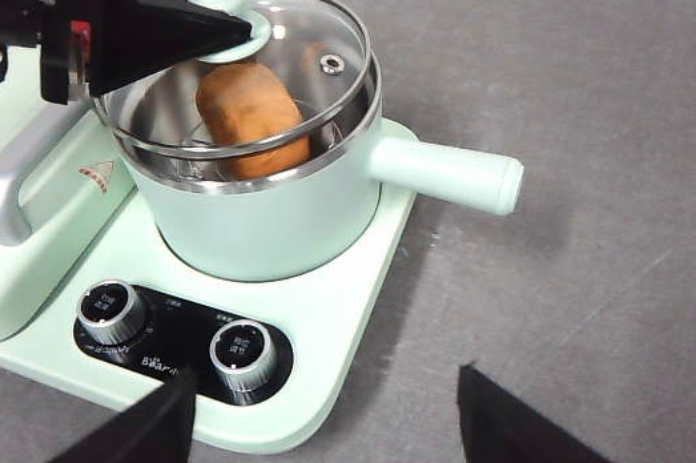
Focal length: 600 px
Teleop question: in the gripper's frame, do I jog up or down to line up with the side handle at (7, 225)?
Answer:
down
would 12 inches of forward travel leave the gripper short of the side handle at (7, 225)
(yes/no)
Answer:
no
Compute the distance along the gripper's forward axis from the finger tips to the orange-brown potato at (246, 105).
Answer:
24 centimeters
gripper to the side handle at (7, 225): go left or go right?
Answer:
left
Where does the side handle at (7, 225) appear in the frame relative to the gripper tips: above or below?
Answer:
above
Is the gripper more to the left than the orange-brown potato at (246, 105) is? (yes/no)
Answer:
no
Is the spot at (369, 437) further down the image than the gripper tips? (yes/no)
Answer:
yes
